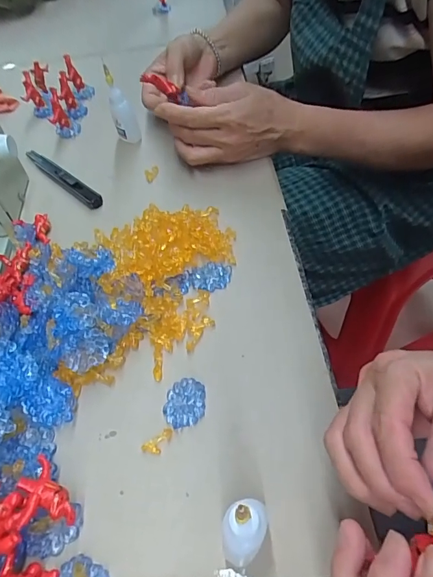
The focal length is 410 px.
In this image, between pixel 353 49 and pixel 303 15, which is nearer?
pixel 353 49

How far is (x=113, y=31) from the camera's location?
3.041 feet

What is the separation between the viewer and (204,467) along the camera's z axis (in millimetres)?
288

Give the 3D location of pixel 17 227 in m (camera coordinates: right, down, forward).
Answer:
(-0.209, -0.063, 0.432)

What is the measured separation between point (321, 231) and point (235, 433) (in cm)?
35.4

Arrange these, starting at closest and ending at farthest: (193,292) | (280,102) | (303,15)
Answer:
(193,292), (280,102), (303,15)

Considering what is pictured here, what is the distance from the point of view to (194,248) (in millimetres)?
400

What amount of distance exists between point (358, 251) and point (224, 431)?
1.246 ft

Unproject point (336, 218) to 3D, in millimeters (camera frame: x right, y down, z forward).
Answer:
(163, -95, 562)

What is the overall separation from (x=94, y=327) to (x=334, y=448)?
0.202m

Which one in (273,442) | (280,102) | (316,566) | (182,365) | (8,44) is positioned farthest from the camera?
(8,44)

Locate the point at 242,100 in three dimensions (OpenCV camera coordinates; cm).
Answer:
(2.8, -19.8, 43.4)

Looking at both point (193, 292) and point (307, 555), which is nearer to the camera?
point (307, 555)

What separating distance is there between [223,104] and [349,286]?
0.362 m

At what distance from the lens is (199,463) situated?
28.9cm

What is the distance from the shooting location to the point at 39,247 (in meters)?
0.412

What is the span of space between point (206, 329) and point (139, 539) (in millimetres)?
160

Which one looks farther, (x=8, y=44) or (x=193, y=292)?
(x=8, y=44)

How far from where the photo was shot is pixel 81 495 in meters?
0.285

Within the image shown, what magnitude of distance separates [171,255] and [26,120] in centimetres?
36.8

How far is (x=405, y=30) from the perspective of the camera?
437mm

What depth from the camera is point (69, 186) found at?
47.0 cm

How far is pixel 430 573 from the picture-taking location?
169 millimetres
